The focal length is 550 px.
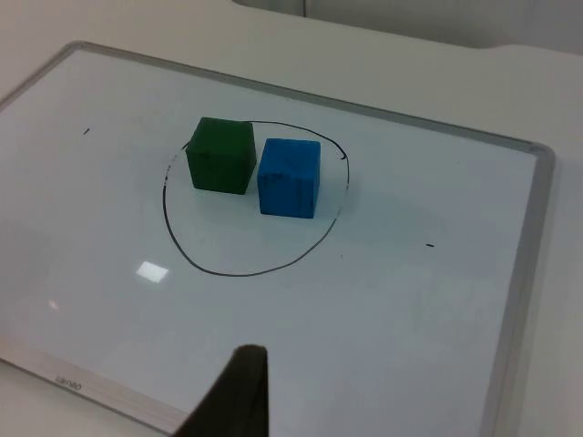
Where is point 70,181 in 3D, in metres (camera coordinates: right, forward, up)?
(-0.215, 0.546, 0.052)

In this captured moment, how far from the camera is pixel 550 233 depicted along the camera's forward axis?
0.49 metres

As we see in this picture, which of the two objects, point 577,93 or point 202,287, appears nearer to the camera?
point 202,287

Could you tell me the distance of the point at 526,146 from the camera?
21.96 inches

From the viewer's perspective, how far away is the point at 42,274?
1.551 feet

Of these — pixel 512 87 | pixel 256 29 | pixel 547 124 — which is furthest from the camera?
pixel 256 29

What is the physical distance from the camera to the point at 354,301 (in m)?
0.44

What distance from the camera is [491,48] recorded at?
2.234 feet

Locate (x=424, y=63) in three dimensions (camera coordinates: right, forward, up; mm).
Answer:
(159, 664, 204)

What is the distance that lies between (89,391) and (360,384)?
19.4 cm

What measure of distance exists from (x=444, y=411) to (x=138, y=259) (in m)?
0.27

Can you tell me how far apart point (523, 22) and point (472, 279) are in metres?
0.40

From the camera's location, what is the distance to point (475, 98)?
2.021ft

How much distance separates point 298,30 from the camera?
2.367 ft

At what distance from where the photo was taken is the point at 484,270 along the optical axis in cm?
46.0

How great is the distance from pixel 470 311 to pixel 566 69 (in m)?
0.38

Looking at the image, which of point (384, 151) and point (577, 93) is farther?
point (577, 93)

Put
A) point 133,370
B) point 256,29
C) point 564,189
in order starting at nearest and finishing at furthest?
point 133,370 → point 564,189 → point 256,29

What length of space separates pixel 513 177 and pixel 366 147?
0.14m

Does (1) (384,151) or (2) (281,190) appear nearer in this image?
(2) (281,190)

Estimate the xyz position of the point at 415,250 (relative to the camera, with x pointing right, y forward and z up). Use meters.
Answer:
(0.107, 0.475, -0.014)

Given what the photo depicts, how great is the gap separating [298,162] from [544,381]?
252mm

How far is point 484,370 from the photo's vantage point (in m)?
0.40
